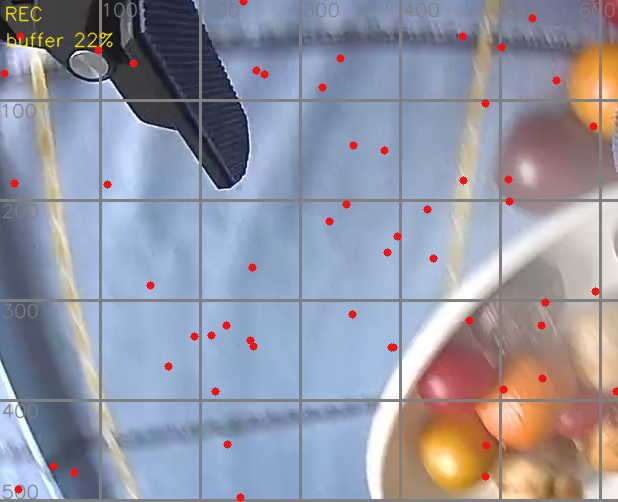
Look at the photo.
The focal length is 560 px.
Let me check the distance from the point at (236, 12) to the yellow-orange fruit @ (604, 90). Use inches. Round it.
5
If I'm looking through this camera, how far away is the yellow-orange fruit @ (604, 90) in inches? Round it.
7
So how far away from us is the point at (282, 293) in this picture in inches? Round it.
9
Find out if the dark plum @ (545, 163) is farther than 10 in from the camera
no
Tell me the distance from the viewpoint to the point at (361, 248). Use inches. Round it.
9
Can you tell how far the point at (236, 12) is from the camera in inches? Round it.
7
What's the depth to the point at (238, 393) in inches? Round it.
10
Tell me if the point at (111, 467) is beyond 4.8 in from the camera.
yes
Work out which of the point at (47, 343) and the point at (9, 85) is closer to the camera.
point at (9, 85)
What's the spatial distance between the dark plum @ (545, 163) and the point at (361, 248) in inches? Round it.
3
